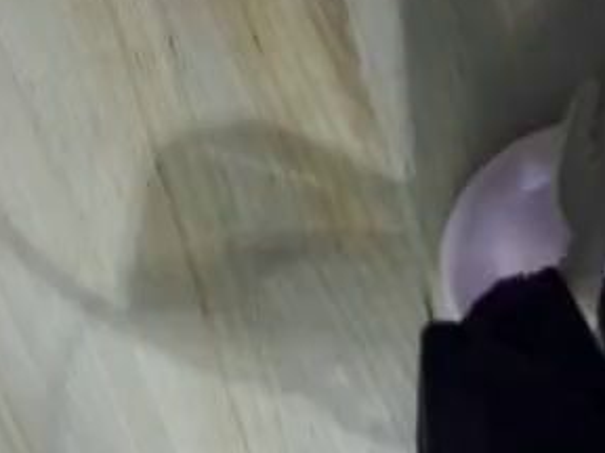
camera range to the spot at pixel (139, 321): 24 cm
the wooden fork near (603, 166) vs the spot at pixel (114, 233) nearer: The wooden fork near (603, 166)
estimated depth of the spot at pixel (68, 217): 23 cm
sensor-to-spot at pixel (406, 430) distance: 24 cm
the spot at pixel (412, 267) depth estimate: 22 cm
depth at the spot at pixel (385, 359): 23 cm
